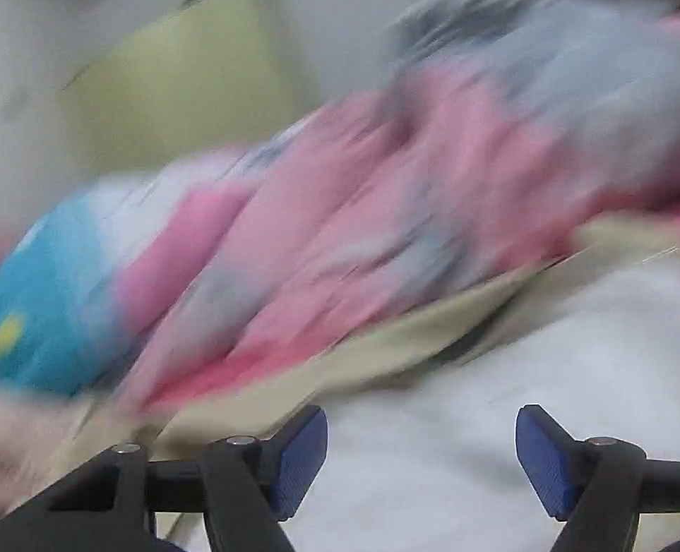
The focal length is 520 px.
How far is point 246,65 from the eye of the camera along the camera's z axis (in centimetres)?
217.8

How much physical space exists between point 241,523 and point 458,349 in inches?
14.17

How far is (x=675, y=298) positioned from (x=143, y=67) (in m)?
2.399

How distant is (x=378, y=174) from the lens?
0.802 meters

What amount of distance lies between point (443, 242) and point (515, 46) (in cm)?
34.2

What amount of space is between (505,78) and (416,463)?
1.786 ft

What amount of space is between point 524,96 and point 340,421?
1.512 ft

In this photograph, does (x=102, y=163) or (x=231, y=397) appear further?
(x=102, y=163)

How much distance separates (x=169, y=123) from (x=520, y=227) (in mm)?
2044

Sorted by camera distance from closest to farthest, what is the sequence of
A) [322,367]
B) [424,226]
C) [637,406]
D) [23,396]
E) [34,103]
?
[637,406] → [322,367] → [424,226] → [23,396] → [34,103]

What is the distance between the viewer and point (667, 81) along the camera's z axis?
1.572 ft

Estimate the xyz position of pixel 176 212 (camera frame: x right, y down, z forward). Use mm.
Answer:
(-284, -109, 873)

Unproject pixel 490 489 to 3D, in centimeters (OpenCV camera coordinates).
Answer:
(7.8, 11.5, 25.7)

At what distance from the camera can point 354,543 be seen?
270 millimetres

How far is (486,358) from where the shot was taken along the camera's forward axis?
0.357 metres

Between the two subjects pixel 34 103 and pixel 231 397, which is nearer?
pixel 231 397

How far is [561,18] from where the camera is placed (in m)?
0.646

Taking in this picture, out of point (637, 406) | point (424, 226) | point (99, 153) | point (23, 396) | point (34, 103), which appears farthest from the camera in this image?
point (99, 153)

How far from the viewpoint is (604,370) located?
0.850 ft

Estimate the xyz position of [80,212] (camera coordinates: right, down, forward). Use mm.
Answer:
(-499, -120, 912)

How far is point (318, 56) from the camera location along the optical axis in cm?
246.9

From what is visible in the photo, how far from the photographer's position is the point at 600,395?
246 millimetres

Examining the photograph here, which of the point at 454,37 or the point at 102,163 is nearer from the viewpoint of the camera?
the point at 454,37
